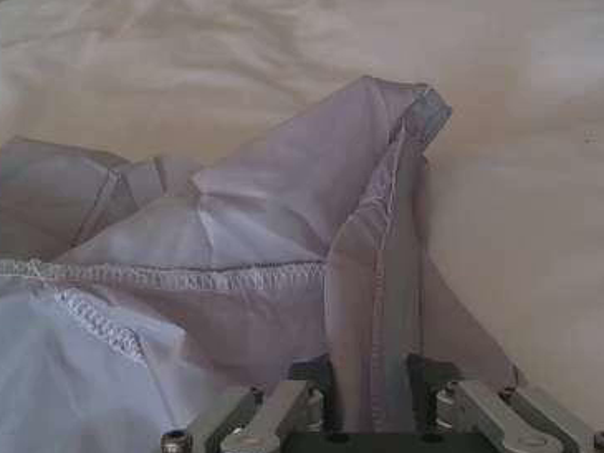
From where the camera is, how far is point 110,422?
0.226m

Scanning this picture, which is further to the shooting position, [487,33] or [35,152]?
[487,33]

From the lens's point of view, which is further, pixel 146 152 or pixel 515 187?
pixel 146 152

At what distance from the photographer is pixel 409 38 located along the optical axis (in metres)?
0.507

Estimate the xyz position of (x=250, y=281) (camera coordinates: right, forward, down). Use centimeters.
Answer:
(-1.9, 24.7, 2.1)

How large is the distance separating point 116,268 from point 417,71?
0.954ft

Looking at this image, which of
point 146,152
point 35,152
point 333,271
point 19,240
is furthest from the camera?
point 146,152

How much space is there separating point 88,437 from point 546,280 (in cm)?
18.0

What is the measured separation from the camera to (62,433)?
227 mm

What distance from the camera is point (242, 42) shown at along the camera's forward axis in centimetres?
56.2

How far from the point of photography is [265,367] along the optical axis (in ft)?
0.751

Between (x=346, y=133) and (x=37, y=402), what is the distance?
16.3cm

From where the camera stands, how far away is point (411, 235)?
26.1 cm

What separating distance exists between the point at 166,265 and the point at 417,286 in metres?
0.098

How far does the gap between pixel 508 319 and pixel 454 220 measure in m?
0.066

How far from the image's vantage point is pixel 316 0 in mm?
632

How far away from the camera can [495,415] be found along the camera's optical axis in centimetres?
13.3

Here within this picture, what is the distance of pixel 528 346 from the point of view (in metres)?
0.231

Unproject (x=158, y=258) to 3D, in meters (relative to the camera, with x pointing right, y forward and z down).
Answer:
(-0.056, 0.255, 0.013)

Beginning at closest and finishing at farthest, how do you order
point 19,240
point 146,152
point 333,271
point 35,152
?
point 333,271
point 19,240
point 35,152
point 146,152

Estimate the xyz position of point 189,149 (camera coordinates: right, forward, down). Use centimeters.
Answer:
(-7.2, 42.4, -5.0)

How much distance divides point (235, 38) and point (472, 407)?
18.89 inches

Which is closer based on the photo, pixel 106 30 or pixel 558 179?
pixel 558 179
